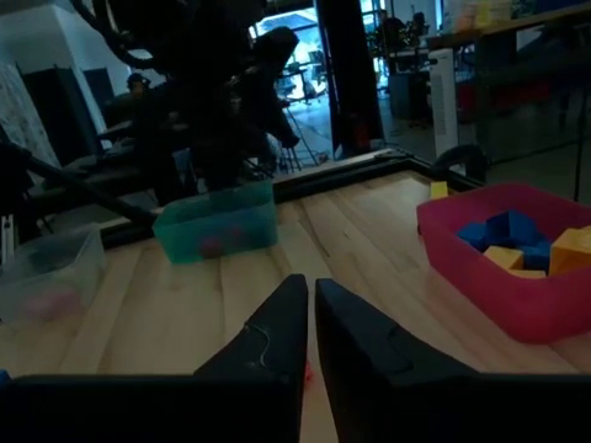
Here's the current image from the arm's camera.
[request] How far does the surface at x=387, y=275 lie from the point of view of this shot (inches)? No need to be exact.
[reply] I'd estimate 18 in.
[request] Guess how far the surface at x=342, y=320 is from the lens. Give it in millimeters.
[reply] 79 mm or so.
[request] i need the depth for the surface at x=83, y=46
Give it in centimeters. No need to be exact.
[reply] Its depth is about 505 cm.
